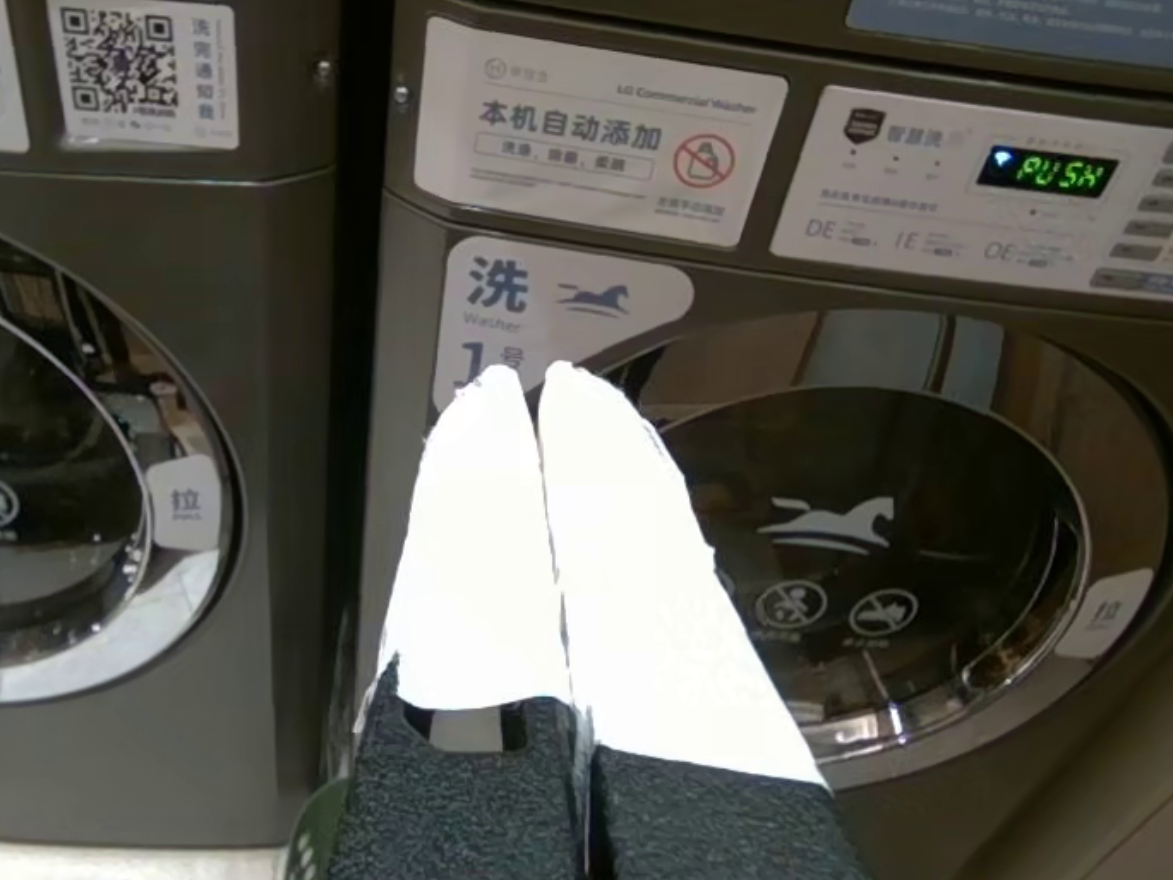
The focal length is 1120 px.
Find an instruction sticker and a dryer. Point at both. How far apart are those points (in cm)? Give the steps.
Instruction sticker: pixel (570, 132), depth ~ 62.4 cm
Dryer: pixel (1005, 270), depth ~ 65.4 cm
Difference in the image plane ~ 26.9 cm
Depth difference = 65.4 - 62.4 = 3.0 cm
Straight-line distance = sqrt(difference in the image plane**2 + depth difference**2) = sqrt(26.9**2 + 3.0**2) = 27.1 cm
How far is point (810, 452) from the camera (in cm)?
78.9
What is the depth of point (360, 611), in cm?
97.4
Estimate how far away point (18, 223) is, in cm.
69.8
